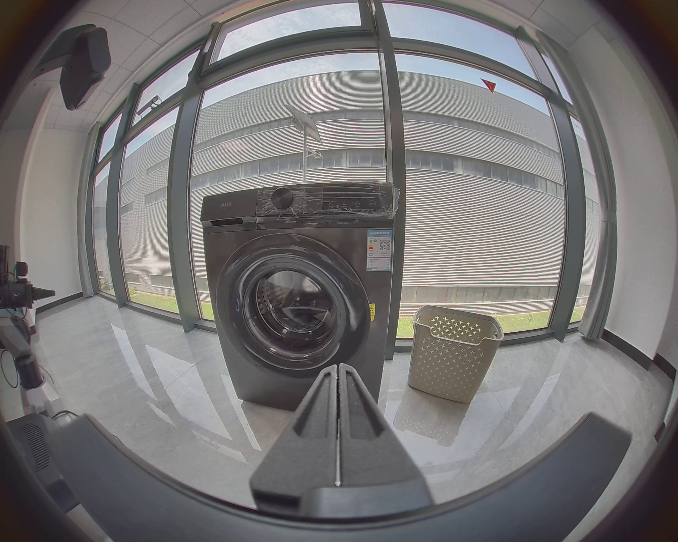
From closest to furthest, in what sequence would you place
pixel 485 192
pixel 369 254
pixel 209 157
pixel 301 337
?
pixel 369 254
pixel 301 337
pixel 485 192
pixel 209 157

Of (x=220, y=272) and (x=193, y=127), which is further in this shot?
(x=193, y=127)

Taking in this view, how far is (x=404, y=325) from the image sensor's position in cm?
108.7

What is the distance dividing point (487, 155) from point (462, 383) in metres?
1.28

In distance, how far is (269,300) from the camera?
0.57 metres

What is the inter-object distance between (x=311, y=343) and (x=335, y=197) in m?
0.46

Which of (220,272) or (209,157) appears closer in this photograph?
(220,272)

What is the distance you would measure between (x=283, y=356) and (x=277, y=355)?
0.063 ft

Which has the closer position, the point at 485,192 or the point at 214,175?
the point at 485,192

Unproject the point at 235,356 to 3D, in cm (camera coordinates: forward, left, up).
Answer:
(60.0, 39.1, -32.7)

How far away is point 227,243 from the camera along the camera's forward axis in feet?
1.69

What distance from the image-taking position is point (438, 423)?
1.799 feet

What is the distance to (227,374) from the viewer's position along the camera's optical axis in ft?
2.69

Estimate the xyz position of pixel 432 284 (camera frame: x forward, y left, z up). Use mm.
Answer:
(1023, -560, -85)

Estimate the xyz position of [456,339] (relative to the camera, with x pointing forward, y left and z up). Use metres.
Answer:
(0.824, -0.612, -0.359)

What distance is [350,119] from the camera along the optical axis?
91.5cm

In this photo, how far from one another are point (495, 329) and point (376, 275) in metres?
0.67

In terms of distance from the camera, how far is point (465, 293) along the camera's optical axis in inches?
39.83

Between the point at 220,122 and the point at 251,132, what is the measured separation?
1.164 ft

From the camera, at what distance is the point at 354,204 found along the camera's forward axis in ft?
1.51

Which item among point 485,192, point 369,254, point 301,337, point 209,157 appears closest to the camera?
point 369,254

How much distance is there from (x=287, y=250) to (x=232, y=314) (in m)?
0.30

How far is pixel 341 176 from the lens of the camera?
985mm
